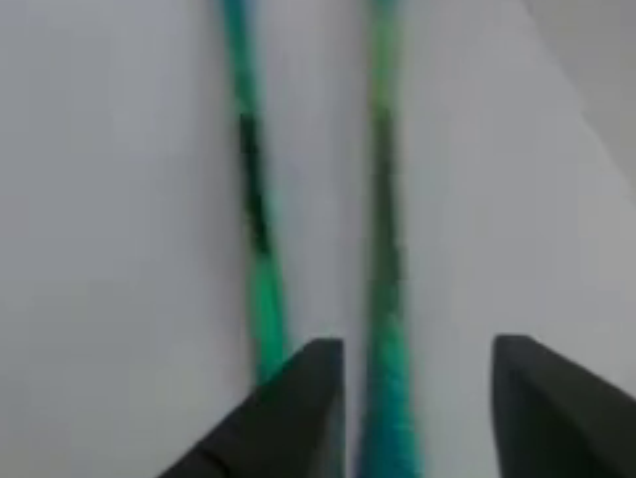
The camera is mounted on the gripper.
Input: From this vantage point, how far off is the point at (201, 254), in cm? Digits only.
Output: 14.2
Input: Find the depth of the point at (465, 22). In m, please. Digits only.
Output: 0.151
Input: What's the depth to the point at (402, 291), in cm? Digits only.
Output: 15.6
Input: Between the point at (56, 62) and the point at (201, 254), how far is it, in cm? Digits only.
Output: 3.8
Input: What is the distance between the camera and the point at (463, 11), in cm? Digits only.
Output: 15.0
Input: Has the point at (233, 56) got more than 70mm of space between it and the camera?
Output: Yes
